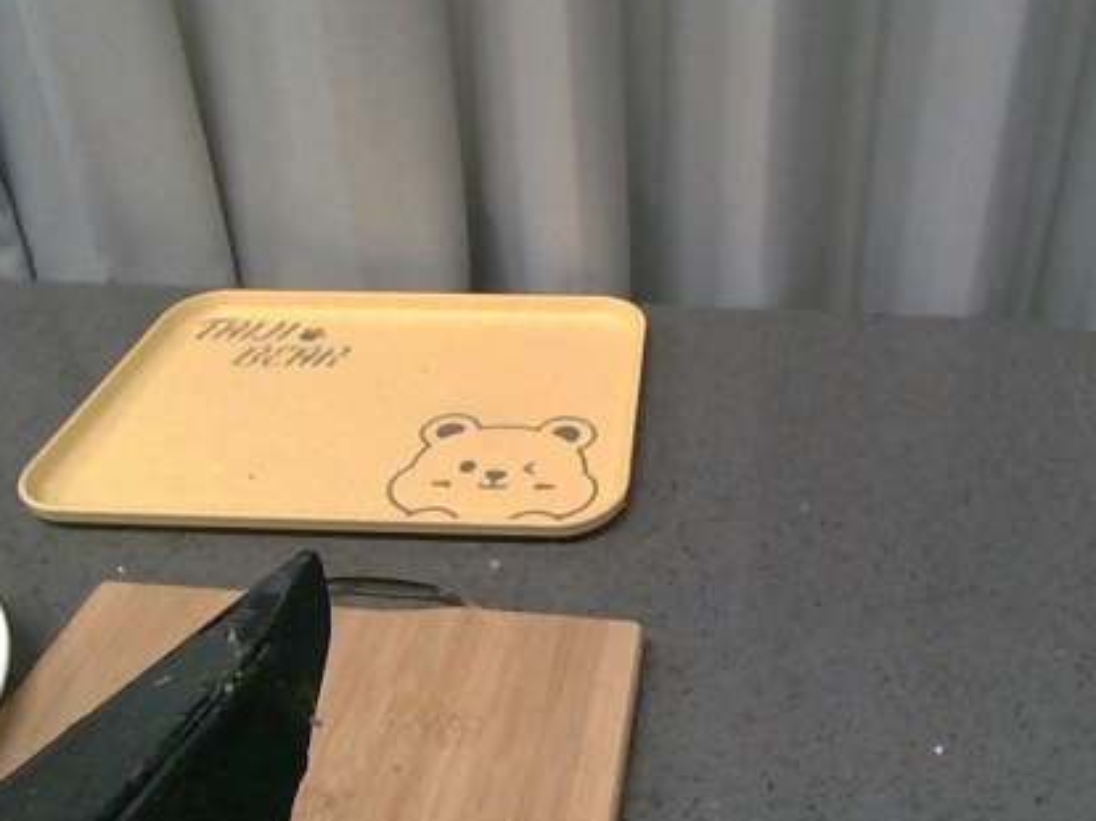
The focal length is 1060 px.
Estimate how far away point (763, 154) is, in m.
0.67
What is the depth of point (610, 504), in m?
0.52
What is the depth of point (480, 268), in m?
0.75
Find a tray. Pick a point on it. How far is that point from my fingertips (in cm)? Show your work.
Where the fingertips would meet: at (735, 581), depth ≈ 10.0 cm
Tray: at (266, 409), depth ≈ 61.3 cm
Forward = object depth − fingertip depth = 61.3 − 10.0 = 51.3 cm
Right of the fingertips ≈ -23.3 cm
Down from the fingertips ≈ 1.5 cm
Straight-line distance = √(forward² + right² + down²) = √(51.3² + (-23.3)² + 1.5²) = 56.4 cm
